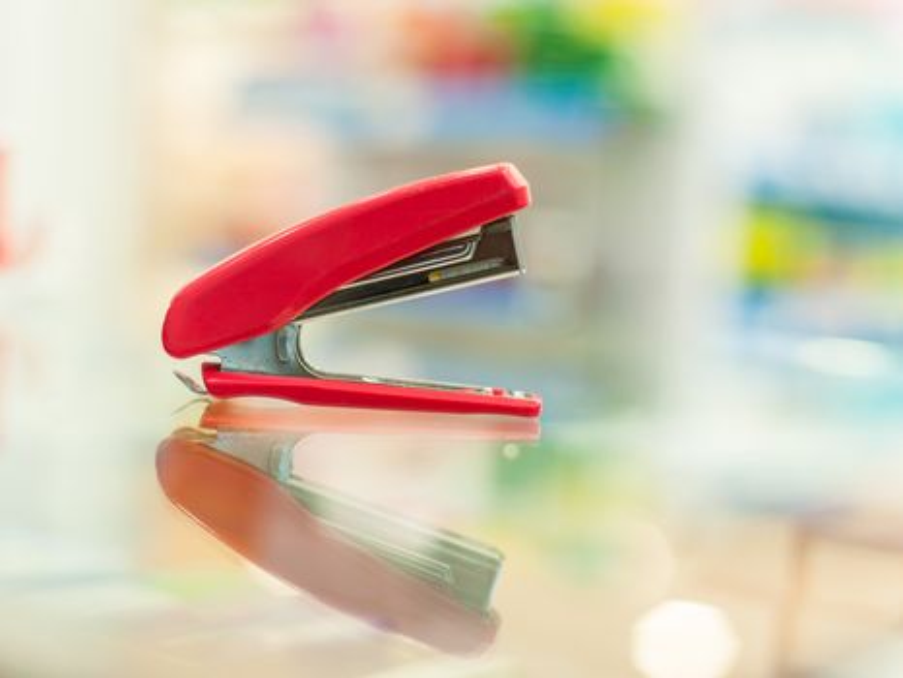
The red stapler at 349,281 has a depth from the camera of 50.9 cm.
The camera's distance to the red plastic housing at 334,256 comes out to 50.3 cm.
In camera coordinates, the spot at pixel 386,252 has a depth of 50.3 cm.
The image puts the spot at pixel 376,401 at a depth of 52.5 cm.
